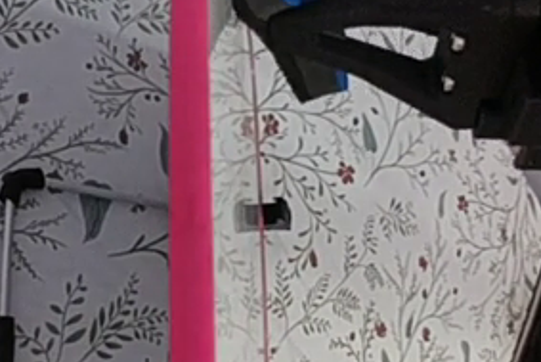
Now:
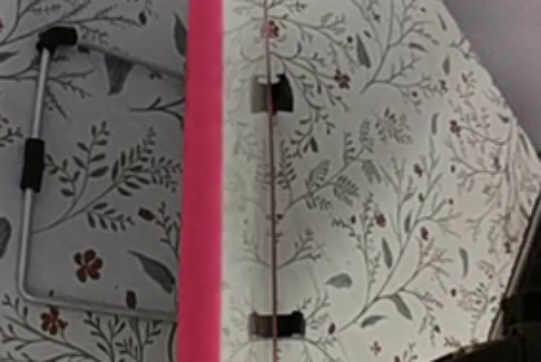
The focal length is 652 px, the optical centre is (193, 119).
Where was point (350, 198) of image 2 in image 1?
[350, 312]
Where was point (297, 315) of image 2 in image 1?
out of view
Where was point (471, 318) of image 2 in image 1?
out of view
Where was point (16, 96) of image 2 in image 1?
out of view
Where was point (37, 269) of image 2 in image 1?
out of view
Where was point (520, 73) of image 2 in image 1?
hidden
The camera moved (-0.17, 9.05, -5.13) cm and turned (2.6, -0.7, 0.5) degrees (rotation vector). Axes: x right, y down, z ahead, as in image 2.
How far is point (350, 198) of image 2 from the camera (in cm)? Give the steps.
Same point in image 1: (350, 312)
Lens distortion: too large to triangulate
Estimated depth ≈ 46.2 cm
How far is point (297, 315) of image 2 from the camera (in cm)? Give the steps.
Same point in image 1: out of view, so can't triangulate
Estimated depth ≈ 37.4 cm
